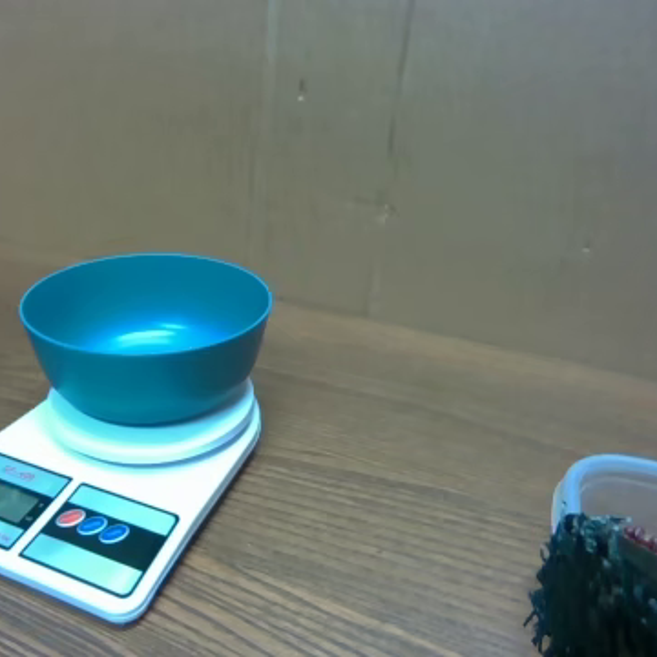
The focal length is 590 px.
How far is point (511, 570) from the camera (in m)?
0.334
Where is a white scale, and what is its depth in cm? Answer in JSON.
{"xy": [88, 493], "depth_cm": 34.2}
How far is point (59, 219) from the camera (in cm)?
77.8
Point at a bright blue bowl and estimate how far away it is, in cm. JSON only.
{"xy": [145, 322], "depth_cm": 47.7}
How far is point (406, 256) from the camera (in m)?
0.612
